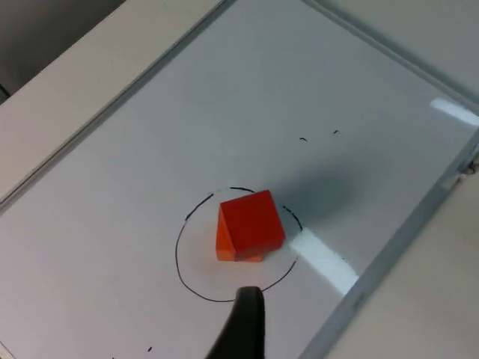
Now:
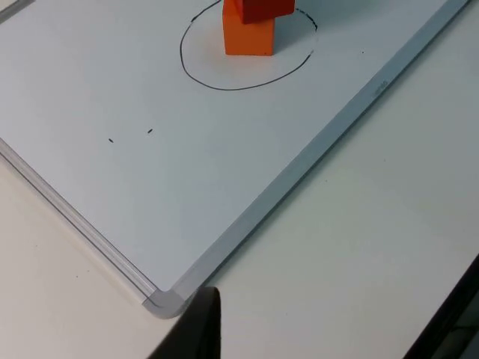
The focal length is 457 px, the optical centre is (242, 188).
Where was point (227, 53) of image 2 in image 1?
[219, 259]
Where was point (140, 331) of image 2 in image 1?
out of view
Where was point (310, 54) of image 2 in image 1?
[295, 260]
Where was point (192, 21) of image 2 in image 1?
[186, 219]
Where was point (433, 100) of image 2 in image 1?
[407, 313]
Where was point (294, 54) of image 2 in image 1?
[281, 259]
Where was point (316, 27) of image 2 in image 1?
[301, 228]
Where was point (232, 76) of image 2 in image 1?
[224, 285]
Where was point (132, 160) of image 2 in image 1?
out of view
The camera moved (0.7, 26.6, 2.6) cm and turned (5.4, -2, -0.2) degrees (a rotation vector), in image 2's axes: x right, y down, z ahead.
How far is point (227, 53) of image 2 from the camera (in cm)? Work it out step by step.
Match in image 1: (219, 259)
Lens distortion: small
Corrected for the turn = (219, 259) rotated by (-5.4, 2, 0.2) degrees = (234, 304)
Parallax in y = 304 - 53 = 251 px
Pixels from centre = 304 - 188 = 116 px
Depth = (focal length × move down - pixels from centre × move ahead) / parallax = (457 × 26.6 - 116 × 2.6) / 251 = (12156.2 - 301.6) / 251 = 11854.6 / 251 = 47.2 cm
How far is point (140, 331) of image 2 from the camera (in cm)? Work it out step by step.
Match in image 1: out of view, so can't triangulate
Estimated depth ≈ 36.3 cm
